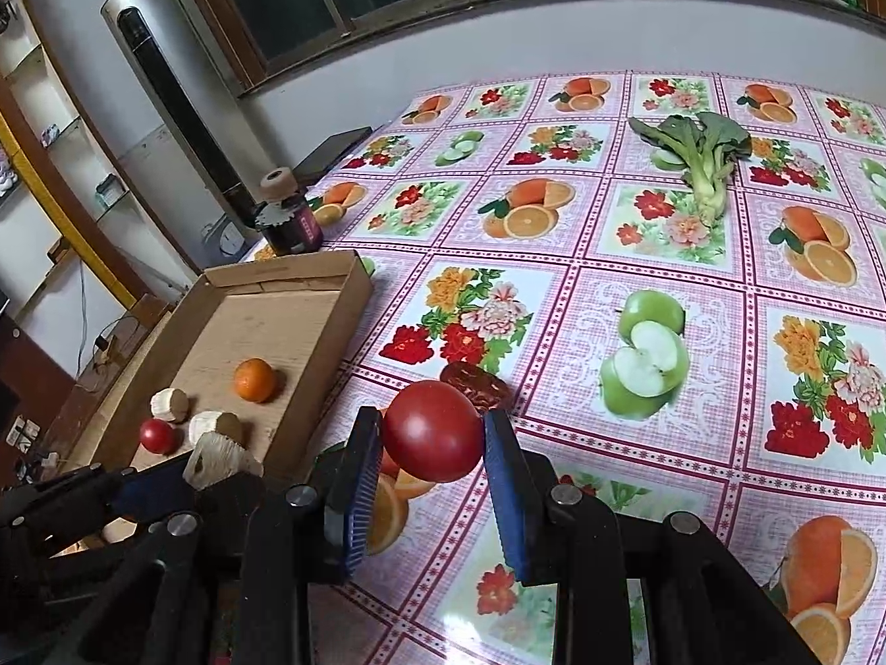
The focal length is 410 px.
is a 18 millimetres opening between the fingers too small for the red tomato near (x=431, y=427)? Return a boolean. True
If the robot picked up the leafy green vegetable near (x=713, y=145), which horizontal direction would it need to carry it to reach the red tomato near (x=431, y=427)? left
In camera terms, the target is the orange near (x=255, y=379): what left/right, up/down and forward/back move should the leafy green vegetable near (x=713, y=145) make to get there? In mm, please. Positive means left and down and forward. (+377, +198, -8)
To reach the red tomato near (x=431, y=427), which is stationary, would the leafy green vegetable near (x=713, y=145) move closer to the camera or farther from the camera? closer
